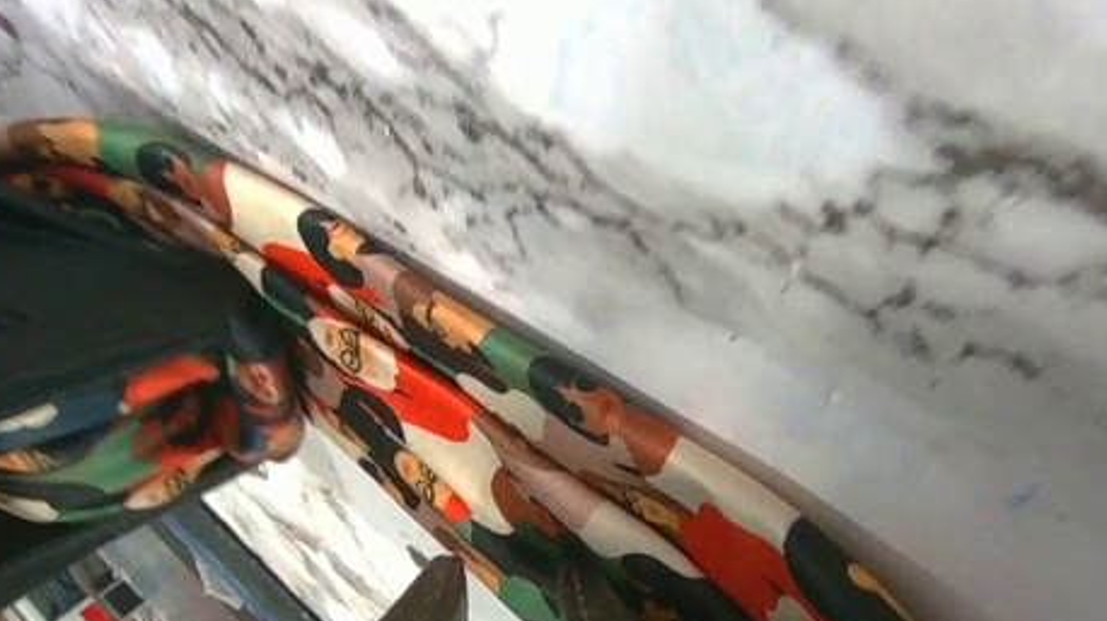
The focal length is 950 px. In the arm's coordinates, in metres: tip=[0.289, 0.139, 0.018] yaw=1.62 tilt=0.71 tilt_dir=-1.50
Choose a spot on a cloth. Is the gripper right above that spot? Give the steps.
Cloth: pixel (525, 457)
Where the gripper would land: (534, 557)
Offset right in the image ~ -0.001 m
Offset up in the image ~ 0.024 m
Image right, in the arm's axes = (cos(yaw), sin(yaw)) = (cos(1.62), sin(1.62)) = (-0.049, 0.999)
Image up, in the arm's axes = (-sin(yaw), cos(yaw)) = (-0.999, -0.049)
Move = offset right * image right + offset up * image up = -0.001 * (-0.049, 0.999) + 0.024 * (-0.999, -0.049) = (-0.024, -0.002) m
Goal = tip + move = (0.289, 0.139) + (-0.024, -0.002) = (0.265, 0.137) m
Distance to move = sqrt((-0.024)**2 + (-0.002)**2) = 0.024 m
Lined up (within 0.02 m)? 0.024 >= 0.02, so no
